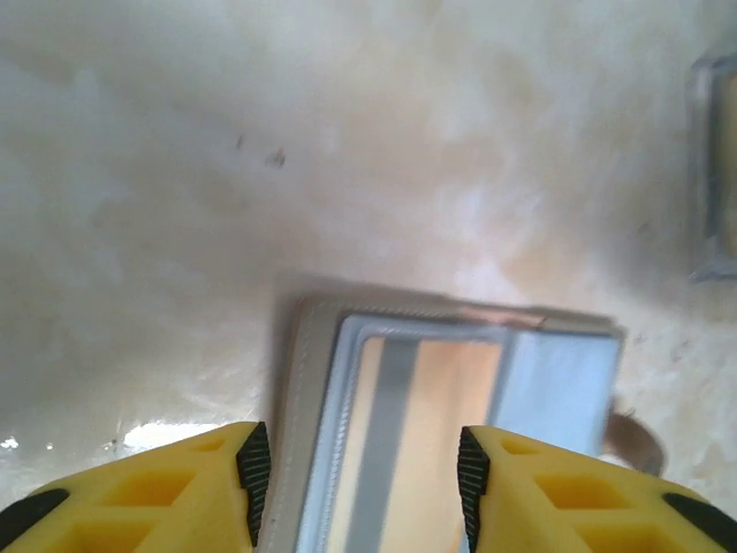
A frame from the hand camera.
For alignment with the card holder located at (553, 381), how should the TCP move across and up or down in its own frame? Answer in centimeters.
7.7 cm right; 4.6 cm down
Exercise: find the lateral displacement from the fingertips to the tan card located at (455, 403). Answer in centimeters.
3.2 cm right
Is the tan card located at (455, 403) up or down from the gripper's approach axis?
down
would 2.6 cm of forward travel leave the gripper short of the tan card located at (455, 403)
yep
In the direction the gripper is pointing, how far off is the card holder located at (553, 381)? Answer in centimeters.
about 7.9 cm
